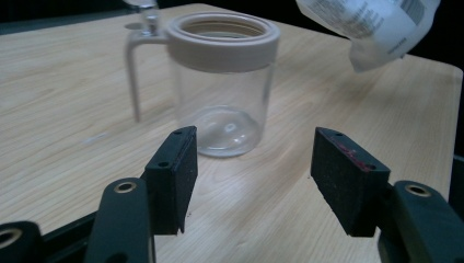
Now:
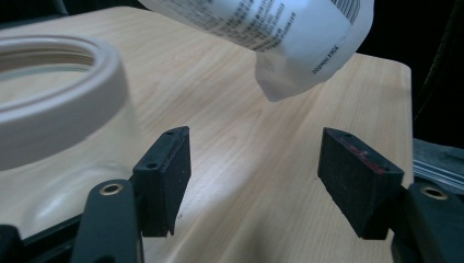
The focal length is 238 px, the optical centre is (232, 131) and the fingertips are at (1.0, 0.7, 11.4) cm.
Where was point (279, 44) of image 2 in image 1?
[372, 35]
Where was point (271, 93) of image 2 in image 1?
[357, 67]
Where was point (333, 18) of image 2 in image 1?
[405, 22]
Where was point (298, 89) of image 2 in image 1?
[375, 64]
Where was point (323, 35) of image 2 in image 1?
[398, 31]
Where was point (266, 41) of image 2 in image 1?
[365, 32]
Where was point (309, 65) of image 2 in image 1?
[386, 48]
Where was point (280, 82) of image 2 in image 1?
[364, 60]
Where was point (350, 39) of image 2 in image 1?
[414, 35]
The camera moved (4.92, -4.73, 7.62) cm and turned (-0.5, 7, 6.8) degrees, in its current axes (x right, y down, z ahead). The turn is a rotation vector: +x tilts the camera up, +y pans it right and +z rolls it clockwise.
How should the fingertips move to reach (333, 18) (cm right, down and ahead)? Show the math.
Match in image 1: (405, 22)
Lens distortion: small, but there's too little parallax to triangulate reliably
Depth by eye ≈ 12.8 cm
Right of the camera = (x - centre x) × depth / focal length = (333 - 232) × 12.8 / 238 = 5.4 cm
Down from the camera = (y - centre y) × depth / focal length = (18 - 131) × 12.8 / 238 = -6.1 cm
From the fingertips = (right, down, depth) - fingertips = (5.4, -6.1, 12.8) - (1.0, 0.7, 11.4) = (4.4, -6.8, 1.4) cm
Would the fingertips close on that exact spot? no
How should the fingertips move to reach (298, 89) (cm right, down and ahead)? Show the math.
Match in image 1: (375, 64)
Lens distortion: small
With the camera's turn undone = (375, 64) rotated by (0.5, -7, -6.8) degrees = (330, 52)
Parallax in y = 52 - 89 = -37 px
Pixels from centre = 52 - 131 = -79 px
Depth = (focal length × move down - pixels from centre × move ahead) / parallax = (238 × (-4.73) - (-79) × 7.62) / (-37) = (-1125.74 - (-601.98)) / (-37) = -523.76 / (-37) = 14.2 cm
Right of the camera = (x - centre x) × depth / focal length = (298 - 232) × 14.2 / 238 = 3.9 cm
Down from the camera = (y - centre y) × depth / focal length = (89 - 131) × 14.2 / 238 = -2.5 cm
From the fingertips = (right, down, depth) - fingertips = (3.9, -2.5, 14.2) - (1.0, 0.7, 11.4) = (2.9, -3.2, 2.8) cm
Would the fingertips close on that exact spot? no
